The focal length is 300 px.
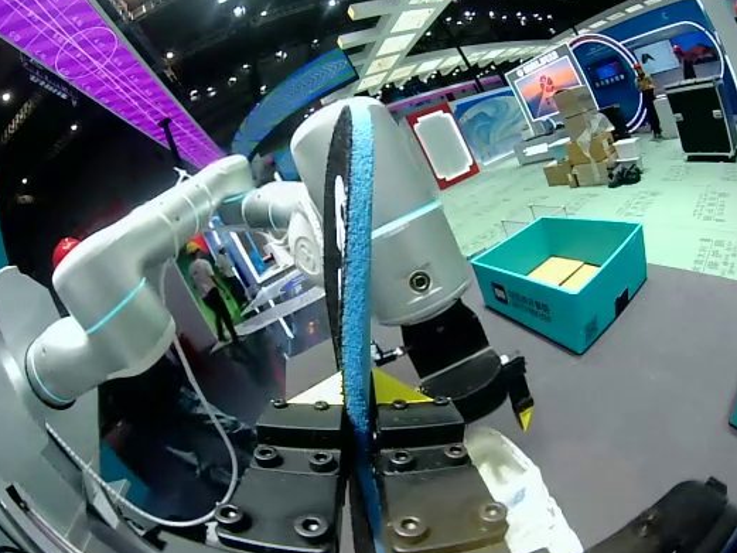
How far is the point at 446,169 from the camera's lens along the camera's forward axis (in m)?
7.813

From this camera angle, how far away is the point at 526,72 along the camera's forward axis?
5406 mm

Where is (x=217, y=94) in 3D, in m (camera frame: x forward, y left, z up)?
(6.092, 3.967, 4.768)

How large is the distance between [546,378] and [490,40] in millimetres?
9570

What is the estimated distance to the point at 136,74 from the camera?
3624 millimetres

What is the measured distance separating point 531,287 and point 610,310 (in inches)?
7.27

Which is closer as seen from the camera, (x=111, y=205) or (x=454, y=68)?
(x=111, y=205)

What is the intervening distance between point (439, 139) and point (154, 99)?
7.500 m

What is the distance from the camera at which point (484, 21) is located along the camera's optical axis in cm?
562.1

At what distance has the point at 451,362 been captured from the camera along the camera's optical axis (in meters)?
0.251

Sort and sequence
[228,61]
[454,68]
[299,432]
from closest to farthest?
[299,432], [228,61], [454,68]

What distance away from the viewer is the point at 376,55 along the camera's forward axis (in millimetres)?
6637

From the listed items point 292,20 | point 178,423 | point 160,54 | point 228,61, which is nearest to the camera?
point 178,423

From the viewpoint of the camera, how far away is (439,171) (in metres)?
7.847

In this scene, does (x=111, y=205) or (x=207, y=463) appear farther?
(x=111, y=205)

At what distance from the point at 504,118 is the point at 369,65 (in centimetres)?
405.9

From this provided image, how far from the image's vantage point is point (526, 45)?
18.835 feet

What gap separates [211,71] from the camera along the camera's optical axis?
17.275ft

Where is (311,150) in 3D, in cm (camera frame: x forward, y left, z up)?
(21.4, 4.3, 9.7)

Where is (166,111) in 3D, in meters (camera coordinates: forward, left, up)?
(5.333, 4.994, 4.046)

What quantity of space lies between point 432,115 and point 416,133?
2.373 feet

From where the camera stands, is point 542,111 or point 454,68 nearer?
point 542,111

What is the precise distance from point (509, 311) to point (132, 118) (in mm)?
8090
